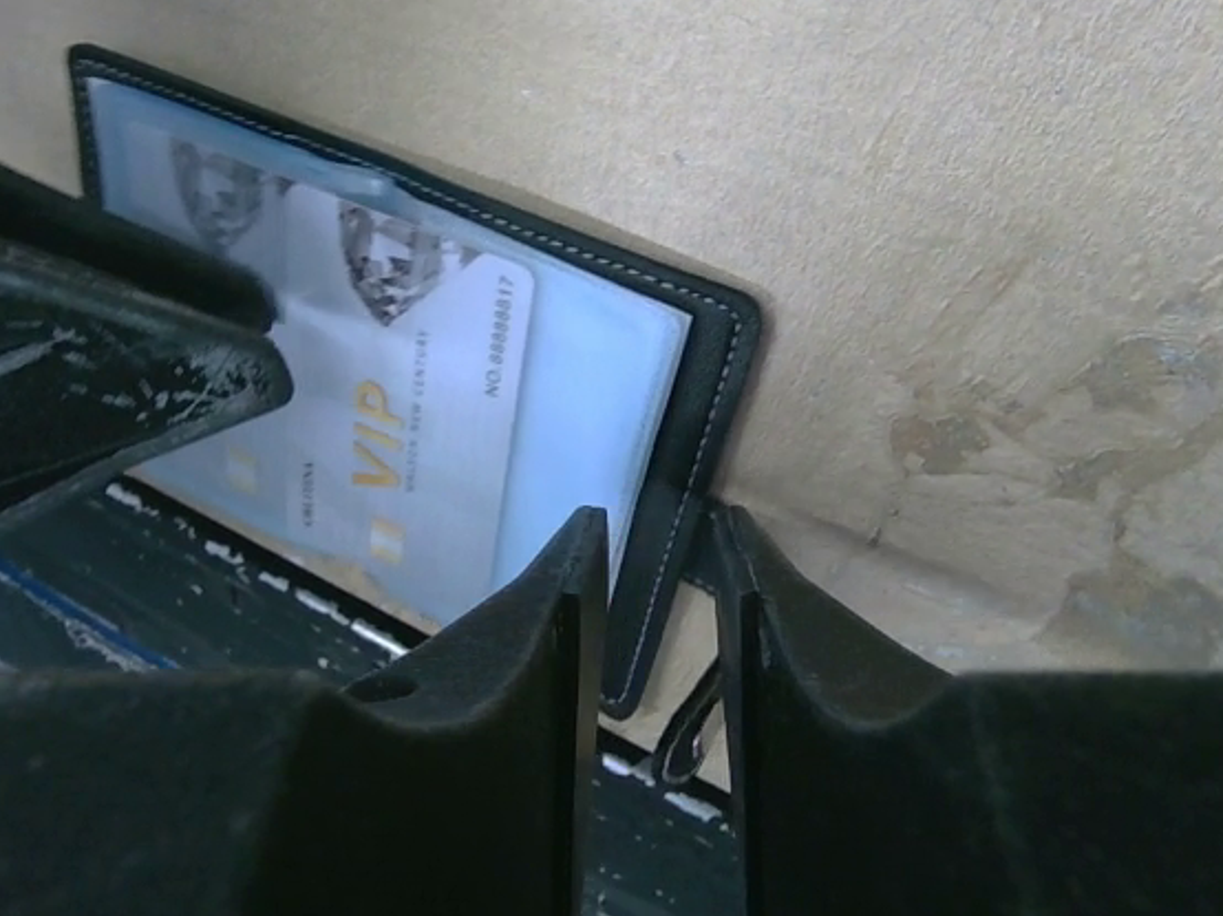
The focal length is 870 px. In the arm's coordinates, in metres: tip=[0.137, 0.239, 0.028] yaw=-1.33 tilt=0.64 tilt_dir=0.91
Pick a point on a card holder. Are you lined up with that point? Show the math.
Card holder: pixel (636, 360)
Where the gripper would land, going straight down: (693, 492)
Offset right in the image ~ -0.010 m
Offset up in the image ~ 0.024 m
Image right, in the arm's axes = (cos(yaw), sin(yaw)) = (cos(-1.33), sin(-1.33)) = (0.238, -0.971)
Image up, in the arm's axes = (-sin(yaw), cos(yaw)) = (0.971, 0.238)
Move = offset right * image right + offset up * image up = -0.010 * (0.238, -0.971) + 0.024 * (0.971, 0.238) = (0.021, 0.015) m
Target = tip + move = (0.137, 0.239) + (0.021, 0.015) = (0.158, 0.254) m
Distance to move = sqrt(0.021**2 + 0.015**2) = 0.026 m
Lined up (within 0.02 m)? 0.026 >= 0.02, so no
